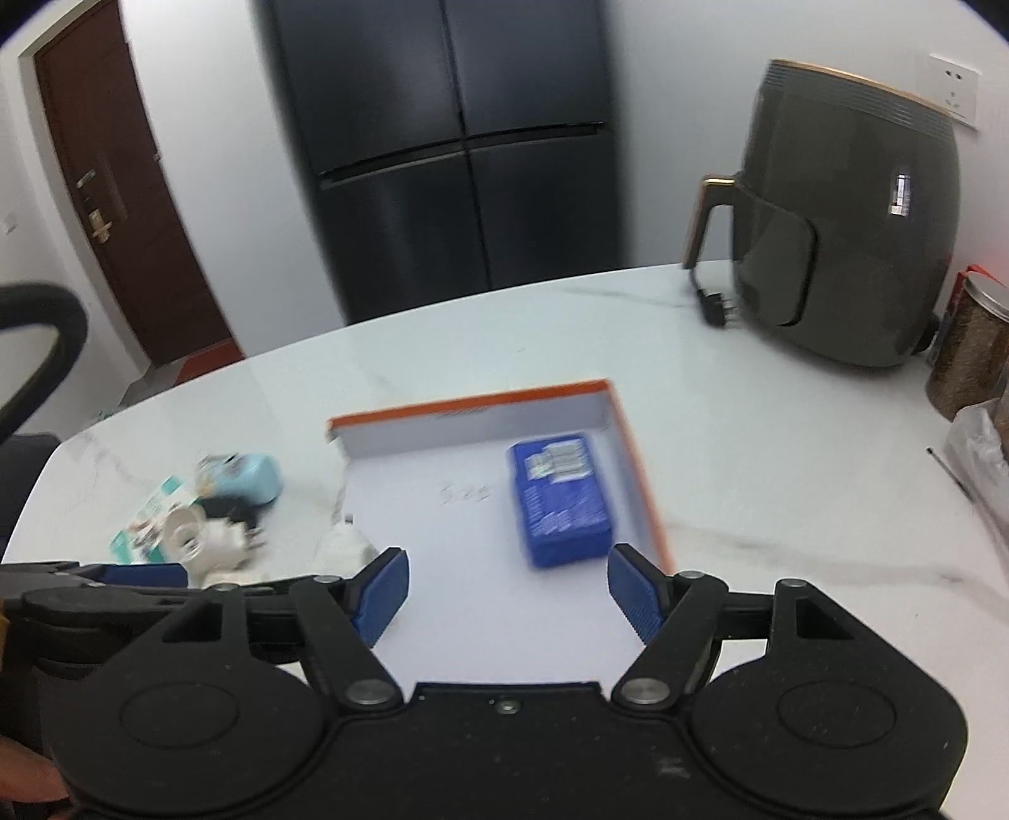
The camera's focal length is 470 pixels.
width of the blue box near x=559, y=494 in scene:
2 in
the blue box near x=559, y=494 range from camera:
12 in
